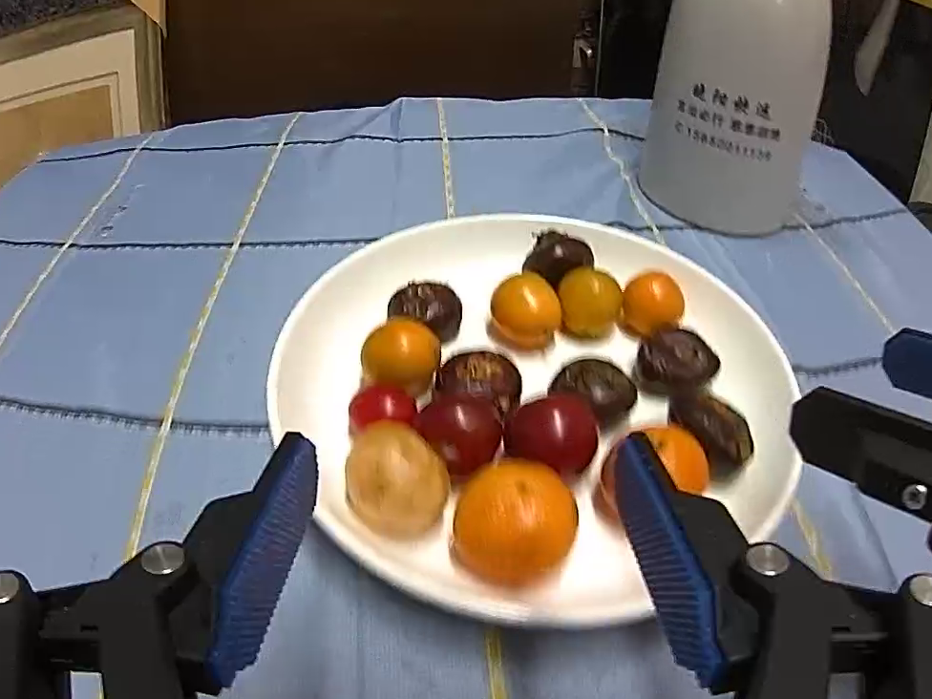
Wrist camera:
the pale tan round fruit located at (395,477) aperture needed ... 0.040 metres.
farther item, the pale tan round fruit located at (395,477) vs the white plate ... The white plate.
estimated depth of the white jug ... 0.345 metres.
